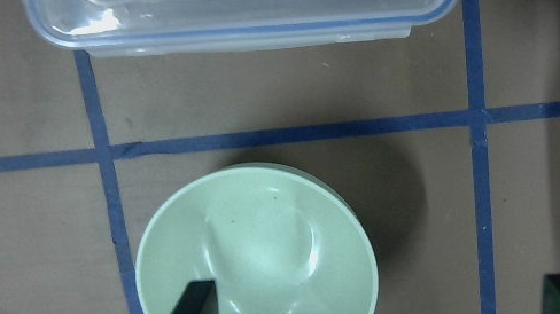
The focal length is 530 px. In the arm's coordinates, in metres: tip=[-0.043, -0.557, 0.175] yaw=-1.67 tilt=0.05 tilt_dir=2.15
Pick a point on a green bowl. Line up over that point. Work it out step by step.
Green bowl: at (285, 251)
Spot straight below the gripper: (368, 149)
Gap right in the image: about -0.055 m
Gap up in the image: about -0.068 m
Image right, in the arm's axes = (cos(yaw), sin(yaw)) = (cos(-1.67), sin(-1.67)) = (-0.099, -0.995)
Image up, in the arm's axes = (-sin(yaw), cos(yaw)) = (0.995, -0.099)
Move = gap right * image right + gap up * image up = -0.055 * (-0.099, -0.995) + (-0.068) * (0.995, -0.099) = (-0.062, 0.061) m
Target = tip + move = (-0.043, -0.557) + (-0.062, 0.061) = (-0.105, -0.496) m
Distance to move = sqrt((-0.062)^2 + 0.061^2) = 0.087 m
Lined up before moving (within 0.02 m)? 0.087 >= 0.02, so no
